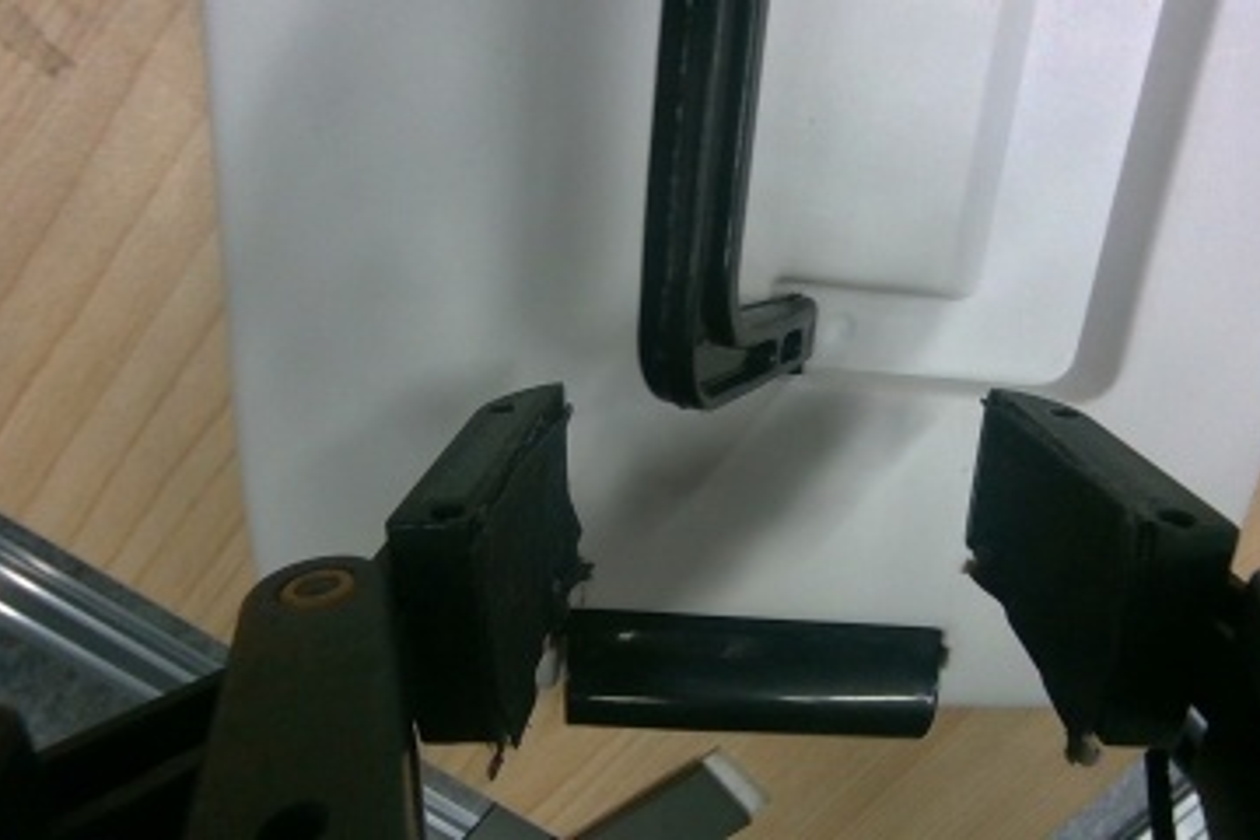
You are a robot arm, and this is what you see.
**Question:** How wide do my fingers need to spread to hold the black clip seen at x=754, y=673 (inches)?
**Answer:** 0.8in wide.

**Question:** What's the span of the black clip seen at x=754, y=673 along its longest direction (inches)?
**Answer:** I make the black clip seen at x=754, y=673 about 2.7in.

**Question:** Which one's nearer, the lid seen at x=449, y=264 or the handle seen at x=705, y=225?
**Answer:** The handle is closer.

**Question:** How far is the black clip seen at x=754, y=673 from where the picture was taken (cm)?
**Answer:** It's about 13.6cm away.

